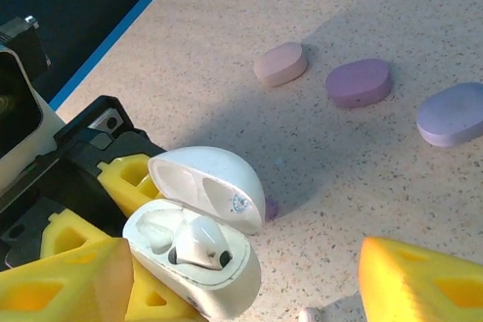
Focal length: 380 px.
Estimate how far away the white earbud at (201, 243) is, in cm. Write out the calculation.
Physical size ≈ 1.5 cm
Edges: (198, 265), (206, 216)
Size in pixels = sqrt((206 - 198)^2 + (265 - 216)^2) = 50 px
Distance = focal length * physical size / size in pixels = 380 * 1.5 / 50 = 11.4 cm
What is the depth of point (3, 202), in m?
0.15
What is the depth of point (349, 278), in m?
0.28
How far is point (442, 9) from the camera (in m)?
0.39
